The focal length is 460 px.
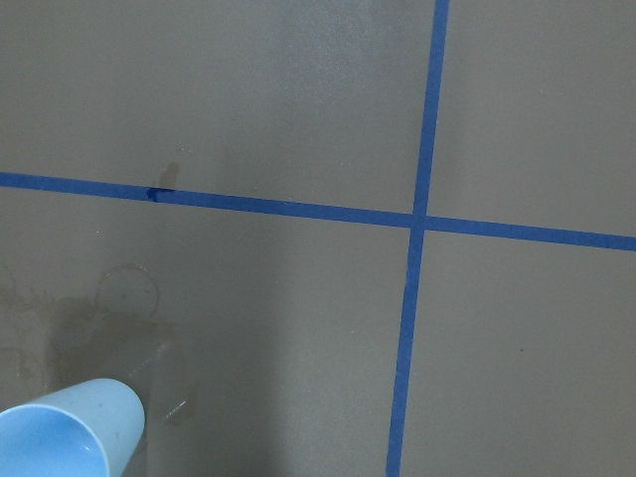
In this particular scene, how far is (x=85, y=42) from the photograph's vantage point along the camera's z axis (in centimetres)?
33.5

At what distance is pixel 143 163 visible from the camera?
33.5cm

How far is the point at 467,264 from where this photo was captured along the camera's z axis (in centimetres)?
34.0

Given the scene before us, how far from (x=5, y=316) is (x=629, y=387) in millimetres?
463

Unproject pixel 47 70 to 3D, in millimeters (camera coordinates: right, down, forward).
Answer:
(-198, -122, 334)

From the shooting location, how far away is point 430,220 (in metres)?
0.34

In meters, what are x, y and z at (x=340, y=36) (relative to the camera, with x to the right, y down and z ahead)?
(0.016, -0.148, 0.339)

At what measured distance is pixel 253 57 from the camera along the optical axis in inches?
13.29

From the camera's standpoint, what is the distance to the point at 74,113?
0.33 metres

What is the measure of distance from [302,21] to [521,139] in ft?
0.61

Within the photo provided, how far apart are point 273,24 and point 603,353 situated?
347mm

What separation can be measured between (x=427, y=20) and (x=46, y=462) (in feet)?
1.32

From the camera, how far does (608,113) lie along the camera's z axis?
343 mm

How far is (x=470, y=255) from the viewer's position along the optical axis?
1.116ft

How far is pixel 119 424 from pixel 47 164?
0.19 metres

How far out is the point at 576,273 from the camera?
13.45 inches

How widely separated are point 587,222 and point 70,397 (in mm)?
370

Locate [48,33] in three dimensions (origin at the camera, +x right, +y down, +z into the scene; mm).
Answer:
(-198, -149, 334)
